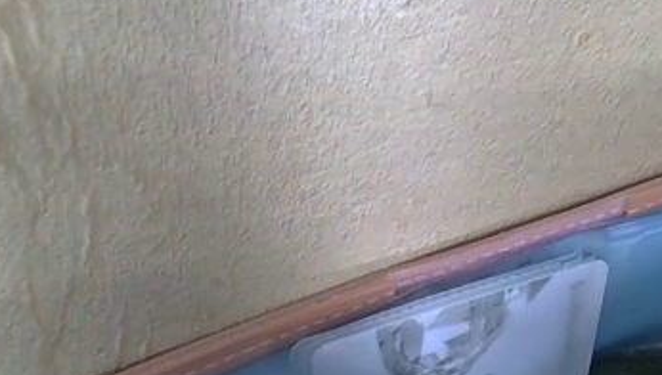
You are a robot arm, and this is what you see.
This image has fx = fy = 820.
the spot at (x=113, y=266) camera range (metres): 0.117
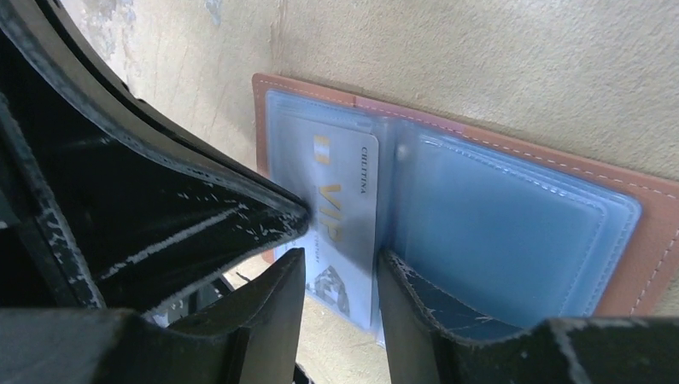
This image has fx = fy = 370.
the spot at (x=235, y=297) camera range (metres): 0.091
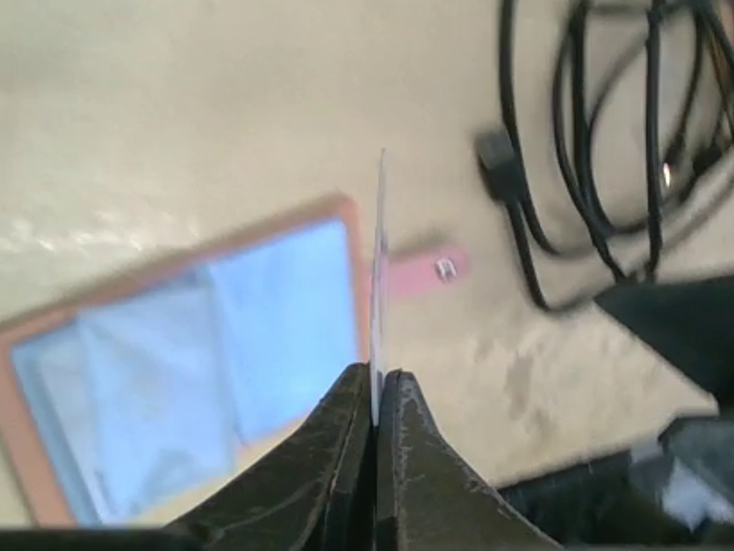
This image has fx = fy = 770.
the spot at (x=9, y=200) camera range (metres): 0.257
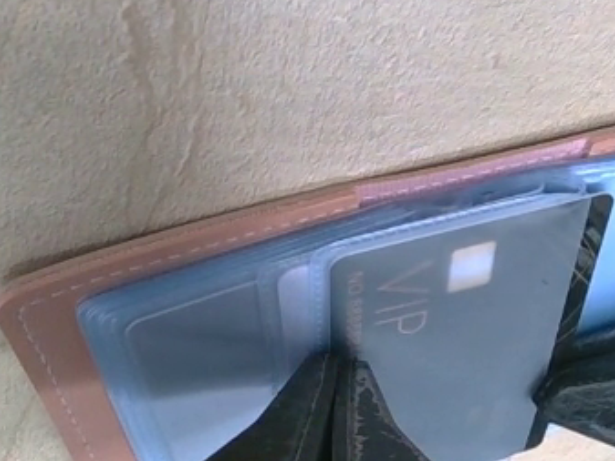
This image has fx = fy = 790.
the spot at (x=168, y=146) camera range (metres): 0.114
